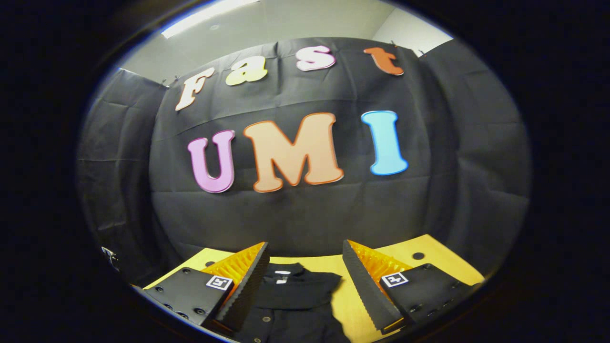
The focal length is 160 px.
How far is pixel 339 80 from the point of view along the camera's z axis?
54.4 centimetres

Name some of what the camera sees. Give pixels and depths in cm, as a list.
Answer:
- collar [290, 279]: 43.0 cm

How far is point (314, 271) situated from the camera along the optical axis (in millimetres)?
485

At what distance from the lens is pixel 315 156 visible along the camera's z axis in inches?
23.10

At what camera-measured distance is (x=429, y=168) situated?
555 millimetres

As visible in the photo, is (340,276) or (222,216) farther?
(222,216)

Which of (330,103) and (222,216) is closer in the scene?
(330,103)

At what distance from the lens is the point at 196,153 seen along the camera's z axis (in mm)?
617

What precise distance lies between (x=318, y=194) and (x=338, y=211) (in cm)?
11.3

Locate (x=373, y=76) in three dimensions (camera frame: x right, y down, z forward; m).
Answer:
(0.355, -0.613, 0.528)

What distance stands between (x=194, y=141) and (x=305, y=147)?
54.8cm

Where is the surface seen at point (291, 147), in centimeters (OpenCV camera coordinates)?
(-3.7, -16.9, 58.7)

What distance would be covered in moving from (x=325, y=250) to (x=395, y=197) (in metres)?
0.402

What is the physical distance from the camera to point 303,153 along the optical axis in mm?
588

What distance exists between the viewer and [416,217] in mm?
582

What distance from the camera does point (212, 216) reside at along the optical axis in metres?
0.649

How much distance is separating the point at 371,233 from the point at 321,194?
29.7cm
